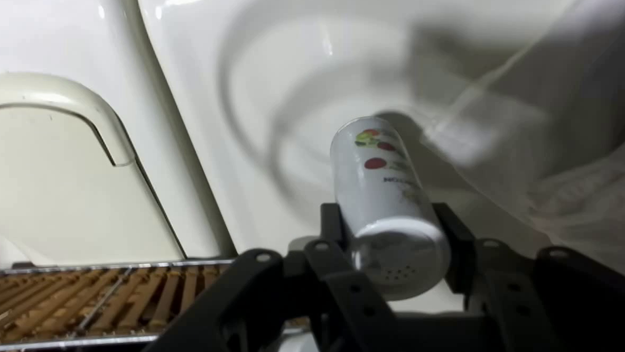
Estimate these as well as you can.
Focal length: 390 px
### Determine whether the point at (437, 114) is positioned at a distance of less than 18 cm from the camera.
No.

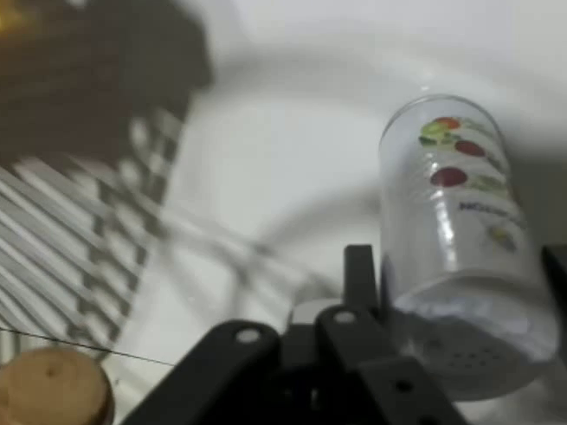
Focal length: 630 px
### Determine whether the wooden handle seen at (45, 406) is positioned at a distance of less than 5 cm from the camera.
No.

